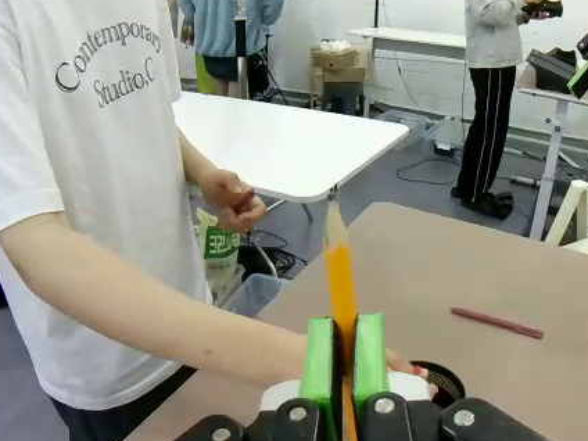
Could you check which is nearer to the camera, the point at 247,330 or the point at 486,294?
point at 247,330
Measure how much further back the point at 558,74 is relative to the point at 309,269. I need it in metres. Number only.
1.20
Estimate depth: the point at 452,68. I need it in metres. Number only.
3.88
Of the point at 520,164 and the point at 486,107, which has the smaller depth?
point at 486,107
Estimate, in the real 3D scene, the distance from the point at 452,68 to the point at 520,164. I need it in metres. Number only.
1.01
